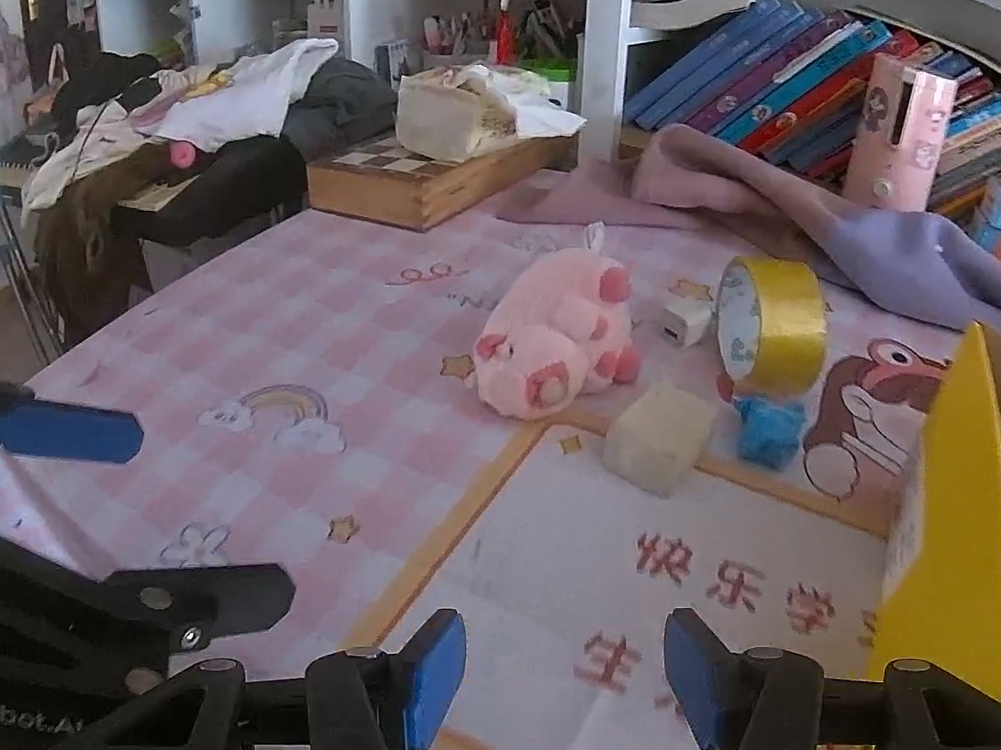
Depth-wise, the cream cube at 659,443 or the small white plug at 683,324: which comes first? cream cube
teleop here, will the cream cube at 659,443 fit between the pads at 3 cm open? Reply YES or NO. NO.
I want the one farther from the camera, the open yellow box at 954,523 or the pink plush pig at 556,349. pink plush pig
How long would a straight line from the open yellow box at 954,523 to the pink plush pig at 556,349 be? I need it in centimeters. 21.7
